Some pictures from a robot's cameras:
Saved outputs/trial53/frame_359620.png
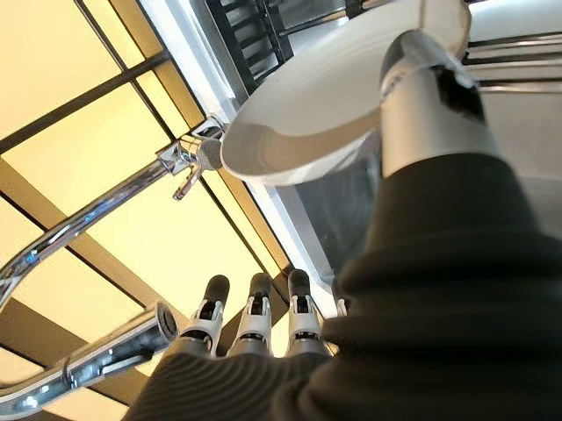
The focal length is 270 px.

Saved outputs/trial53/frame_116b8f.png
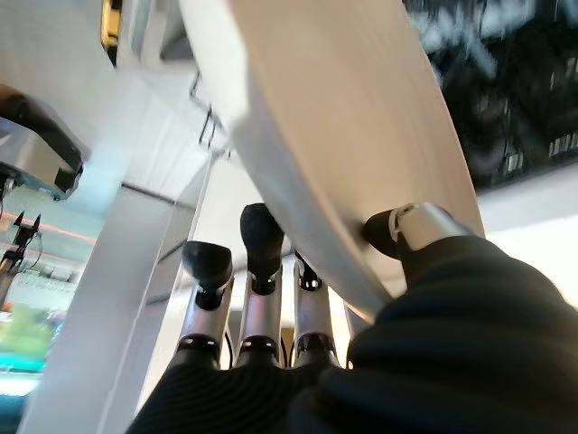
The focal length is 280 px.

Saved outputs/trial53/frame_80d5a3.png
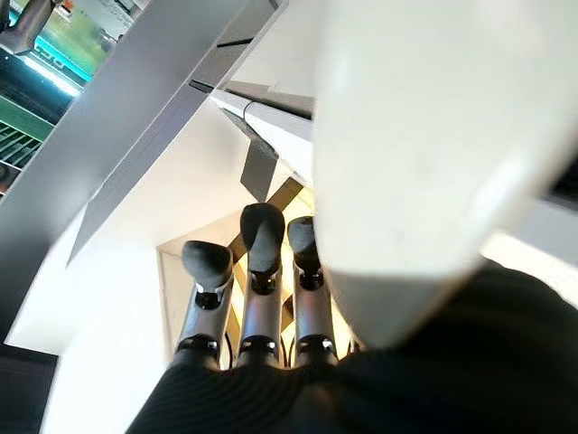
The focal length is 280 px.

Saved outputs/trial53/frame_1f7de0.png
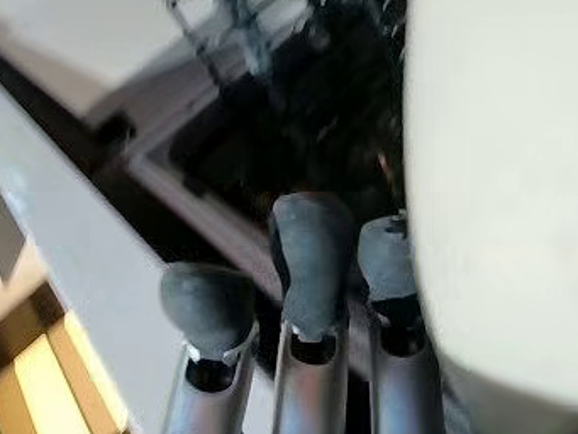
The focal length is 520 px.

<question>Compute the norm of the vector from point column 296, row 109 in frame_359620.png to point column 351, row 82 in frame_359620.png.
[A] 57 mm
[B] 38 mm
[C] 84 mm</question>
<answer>[A] 57 mm</answer>
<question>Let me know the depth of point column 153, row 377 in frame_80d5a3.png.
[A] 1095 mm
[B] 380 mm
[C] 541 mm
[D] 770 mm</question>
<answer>[D] 770 mm</answer>
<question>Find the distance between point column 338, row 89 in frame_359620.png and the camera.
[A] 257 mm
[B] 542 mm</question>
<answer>[A] 257 mm</answer>
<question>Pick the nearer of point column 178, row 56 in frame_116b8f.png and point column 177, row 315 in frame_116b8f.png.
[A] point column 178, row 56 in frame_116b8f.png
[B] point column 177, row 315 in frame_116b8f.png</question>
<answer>[A] point column 178, row 56 in frame_116b8f.png</answer>
